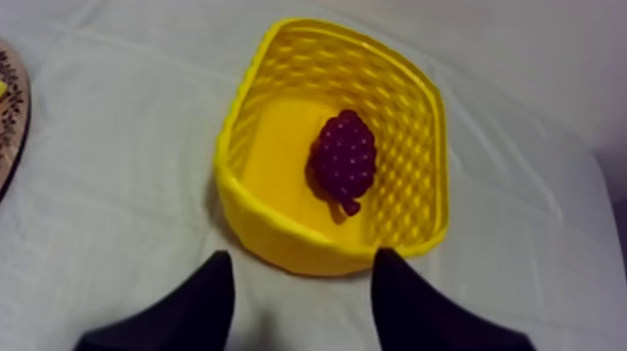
- Depth of pixel (615, 239) from the viewer?
- 0.555 m
- Depth of the yellow lattice-walled basket at pixel (272, 231) from the viewer?
- 0.241 m
- Depth of pixel (284, 196) from the viewer?
- 0.360 m
